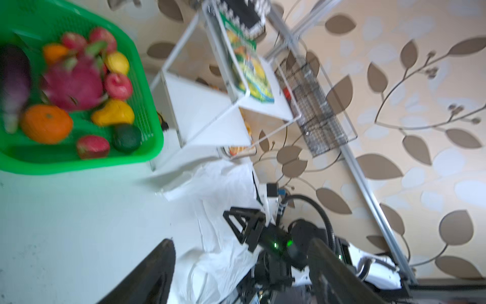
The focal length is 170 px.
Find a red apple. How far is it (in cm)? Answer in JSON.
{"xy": [119, 88], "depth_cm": 41.5}
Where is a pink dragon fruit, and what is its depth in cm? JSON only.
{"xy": [71, 82], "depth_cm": 33.3}
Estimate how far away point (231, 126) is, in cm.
56.2
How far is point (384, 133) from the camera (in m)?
0.617
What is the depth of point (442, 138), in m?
0.538
